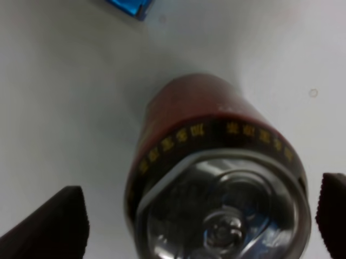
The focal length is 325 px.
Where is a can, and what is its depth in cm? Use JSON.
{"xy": [216, 178], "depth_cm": 9.5}
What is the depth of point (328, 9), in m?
0.184
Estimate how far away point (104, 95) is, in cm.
19.7
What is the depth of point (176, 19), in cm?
18.4
